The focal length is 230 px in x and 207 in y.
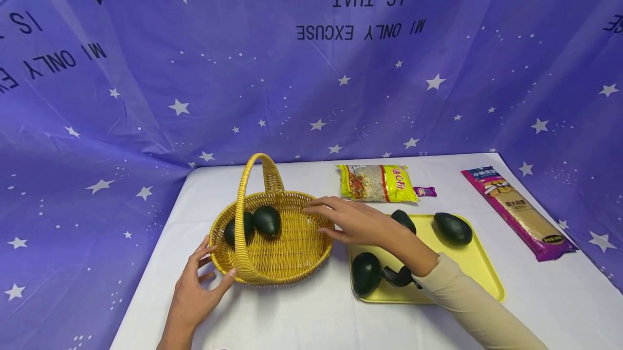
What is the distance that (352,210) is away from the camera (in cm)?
40.2

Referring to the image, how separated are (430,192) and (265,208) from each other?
0.457m

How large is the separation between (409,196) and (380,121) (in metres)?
0.252

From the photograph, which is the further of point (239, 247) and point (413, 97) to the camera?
point (413, 97)

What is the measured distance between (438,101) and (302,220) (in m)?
0.509

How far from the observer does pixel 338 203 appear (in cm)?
42.0

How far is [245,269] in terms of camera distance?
1.071 ft

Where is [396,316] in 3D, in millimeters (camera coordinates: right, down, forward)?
(163, 306, 445)

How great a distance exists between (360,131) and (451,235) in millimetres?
380

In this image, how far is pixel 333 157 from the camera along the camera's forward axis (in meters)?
0.754

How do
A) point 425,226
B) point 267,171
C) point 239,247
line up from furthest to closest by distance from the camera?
point 425,226 → point 267,171 → point 239,247

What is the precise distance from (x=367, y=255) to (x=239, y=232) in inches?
11.59

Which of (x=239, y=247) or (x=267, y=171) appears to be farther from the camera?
(x=267, y=171)

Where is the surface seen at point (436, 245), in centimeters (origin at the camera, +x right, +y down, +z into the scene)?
(28.7, 18.0, 52.7)

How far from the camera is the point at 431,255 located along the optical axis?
0.367 meters

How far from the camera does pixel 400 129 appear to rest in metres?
0.687

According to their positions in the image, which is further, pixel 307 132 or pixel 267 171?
pixel 307 132

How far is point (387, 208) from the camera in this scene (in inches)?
24.78

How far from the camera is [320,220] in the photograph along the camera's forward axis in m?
0.576

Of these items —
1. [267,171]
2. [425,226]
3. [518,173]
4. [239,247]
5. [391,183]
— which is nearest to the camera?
[239,247]

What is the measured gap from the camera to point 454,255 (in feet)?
1.677

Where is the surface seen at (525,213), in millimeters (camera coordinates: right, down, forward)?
(532, 107, 572)

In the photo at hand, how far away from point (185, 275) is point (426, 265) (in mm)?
407
